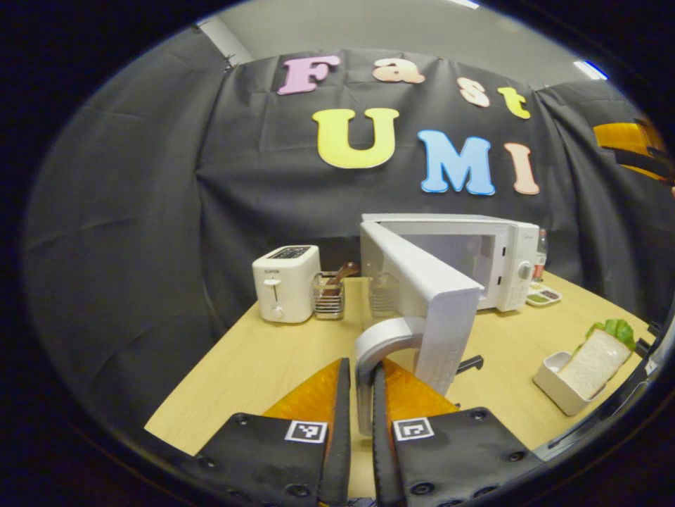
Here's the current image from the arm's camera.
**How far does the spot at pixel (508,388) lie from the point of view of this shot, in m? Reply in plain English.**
Seen from the camera, the spot at pixel (508,388) lies at a depth of 0.223 m.

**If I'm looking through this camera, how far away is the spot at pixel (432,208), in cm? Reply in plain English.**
Along the camera's viewing axis, the spot at pixel (432,208) is 83.3 cm out.

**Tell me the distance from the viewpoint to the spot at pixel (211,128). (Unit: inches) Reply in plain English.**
The spot at pixel (211,128) lies at roughly 29.2 in from the camera.

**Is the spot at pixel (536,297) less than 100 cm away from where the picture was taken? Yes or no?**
yes

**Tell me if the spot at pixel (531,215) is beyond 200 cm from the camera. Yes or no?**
no

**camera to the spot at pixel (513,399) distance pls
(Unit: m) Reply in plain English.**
The spot at pixel (513,399) is at a depth of 0.193 m.

